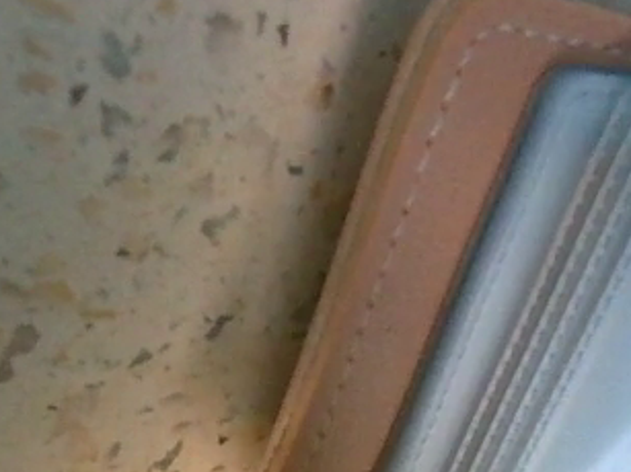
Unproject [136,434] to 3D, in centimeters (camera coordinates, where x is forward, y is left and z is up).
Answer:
(6.8, 1.6, -1.7)

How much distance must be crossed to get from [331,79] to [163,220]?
1.7 centimetres

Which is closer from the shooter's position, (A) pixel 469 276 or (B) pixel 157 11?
(B) pixel 157 11

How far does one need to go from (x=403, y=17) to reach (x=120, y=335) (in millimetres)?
34

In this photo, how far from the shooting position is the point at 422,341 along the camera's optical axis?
7.7 cm

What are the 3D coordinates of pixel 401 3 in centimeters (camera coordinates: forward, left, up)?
(6.4, -0.7, 1.8)

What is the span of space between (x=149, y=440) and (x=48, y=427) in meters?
0.010

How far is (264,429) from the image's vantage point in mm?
78

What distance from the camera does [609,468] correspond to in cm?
10.8

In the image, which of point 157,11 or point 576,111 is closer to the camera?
point 157,11

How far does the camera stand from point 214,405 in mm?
72

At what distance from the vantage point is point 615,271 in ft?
0.287

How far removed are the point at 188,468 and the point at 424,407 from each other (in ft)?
0.081

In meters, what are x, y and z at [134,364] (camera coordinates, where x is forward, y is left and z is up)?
(0.065, 0.015, -0.011)

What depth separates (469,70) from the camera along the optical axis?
6.6 centimetres

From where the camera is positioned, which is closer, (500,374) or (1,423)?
(1,423)

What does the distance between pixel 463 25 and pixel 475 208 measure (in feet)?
0.055

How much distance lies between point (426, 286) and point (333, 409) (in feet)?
0.048

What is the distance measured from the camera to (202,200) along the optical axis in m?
0.062

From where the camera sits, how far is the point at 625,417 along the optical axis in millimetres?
104

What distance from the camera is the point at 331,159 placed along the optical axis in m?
0.067
